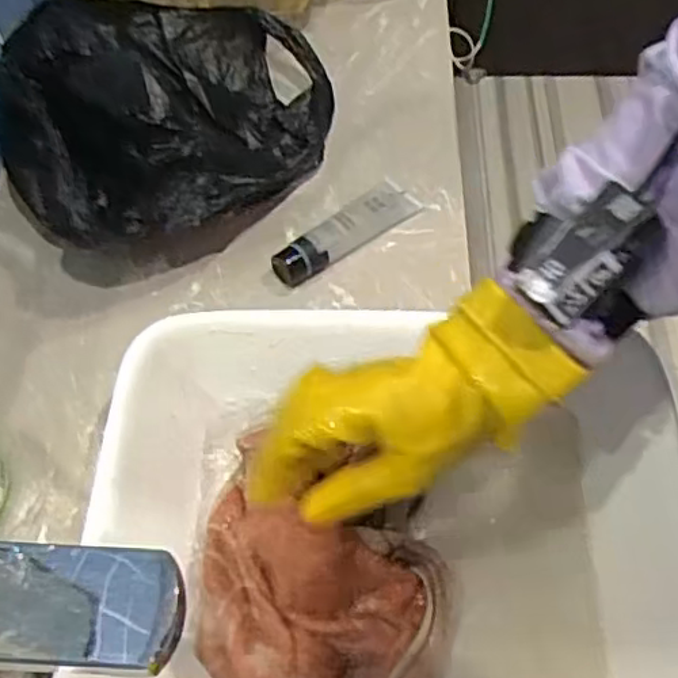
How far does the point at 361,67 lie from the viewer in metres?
0.76

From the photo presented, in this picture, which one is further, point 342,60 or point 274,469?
point 342,60

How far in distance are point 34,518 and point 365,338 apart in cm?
25.5

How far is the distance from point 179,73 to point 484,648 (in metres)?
0.54

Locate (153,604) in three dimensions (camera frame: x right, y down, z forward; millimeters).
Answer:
(-65, 93, 278)

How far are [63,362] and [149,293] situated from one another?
0.278 feet

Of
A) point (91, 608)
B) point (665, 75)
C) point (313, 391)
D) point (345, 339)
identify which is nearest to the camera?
point (91, 608)

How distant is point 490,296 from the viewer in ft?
1.36

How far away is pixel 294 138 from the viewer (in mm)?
710

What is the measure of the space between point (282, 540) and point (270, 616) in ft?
0.17

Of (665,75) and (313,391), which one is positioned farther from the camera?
(313,391)

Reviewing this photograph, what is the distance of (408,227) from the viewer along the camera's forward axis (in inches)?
25.95

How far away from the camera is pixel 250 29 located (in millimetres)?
734

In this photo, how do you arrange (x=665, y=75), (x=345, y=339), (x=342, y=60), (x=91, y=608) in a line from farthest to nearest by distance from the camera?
1. (x=342, y=60)
2. (x=345, y=339)
3. (x=665, y=75)
4. (x=91, y=608)

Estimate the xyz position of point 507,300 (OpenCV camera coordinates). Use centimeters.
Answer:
(8.8, -2.0, 40.7)

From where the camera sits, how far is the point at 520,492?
0.56 metres

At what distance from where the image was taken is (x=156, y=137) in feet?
1.88

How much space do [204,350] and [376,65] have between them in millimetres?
375

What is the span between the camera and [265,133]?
71.7cm

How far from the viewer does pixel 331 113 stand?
706 millimetres

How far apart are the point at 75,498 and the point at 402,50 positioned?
525 mm

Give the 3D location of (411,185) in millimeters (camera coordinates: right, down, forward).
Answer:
(64, -135, 688)
